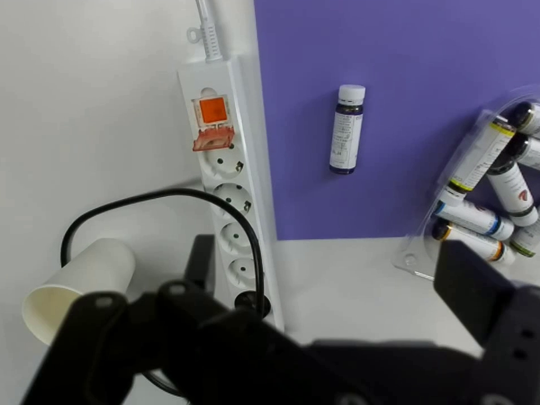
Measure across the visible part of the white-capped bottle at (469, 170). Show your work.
True span ≈ 8.0 cm
Endpoints: (446, 204), (506, 120)
Apparent span = √((506 − 446)² + (204 − 120)²) = 103 px
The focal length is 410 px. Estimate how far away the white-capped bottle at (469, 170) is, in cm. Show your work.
Distance from the camera = focal length × true span / apparent span = 410 × 8.0 / 103 = 31.8 cm
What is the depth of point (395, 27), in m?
0.34
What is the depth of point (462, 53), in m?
0.35
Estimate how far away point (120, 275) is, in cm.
44.7
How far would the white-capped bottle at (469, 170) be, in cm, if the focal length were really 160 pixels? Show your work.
Distance from the camera = focal length × true span / apparent span = 160 × 8.0 / 103 = 12.4 cm
